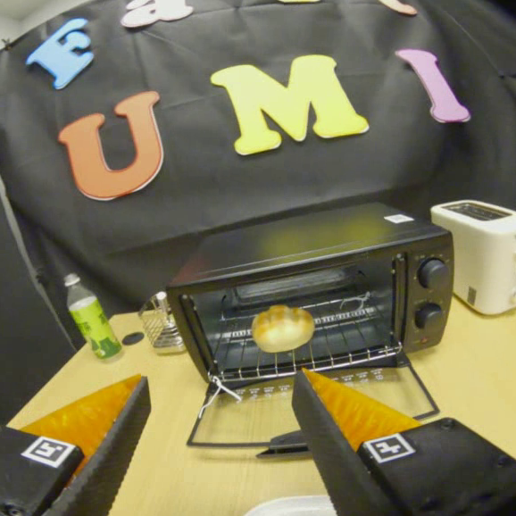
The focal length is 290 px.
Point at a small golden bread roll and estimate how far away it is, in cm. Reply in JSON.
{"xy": [281, 324], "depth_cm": 32.4}
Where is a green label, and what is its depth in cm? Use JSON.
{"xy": [91, 321], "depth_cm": 50.9}
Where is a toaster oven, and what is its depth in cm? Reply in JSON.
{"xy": [353, 263], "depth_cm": 27.7}
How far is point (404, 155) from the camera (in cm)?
56.4
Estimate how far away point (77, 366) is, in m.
0.540
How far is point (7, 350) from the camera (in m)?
0.667
